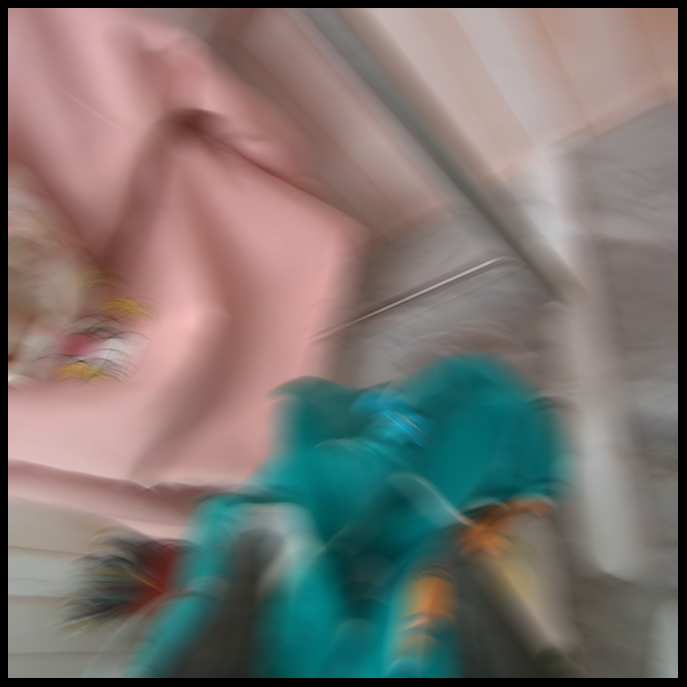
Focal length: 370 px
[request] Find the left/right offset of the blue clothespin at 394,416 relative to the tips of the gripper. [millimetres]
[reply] 16 millimeters right
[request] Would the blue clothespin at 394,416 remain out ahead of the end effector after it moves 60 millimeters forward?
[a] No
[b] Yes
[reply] b
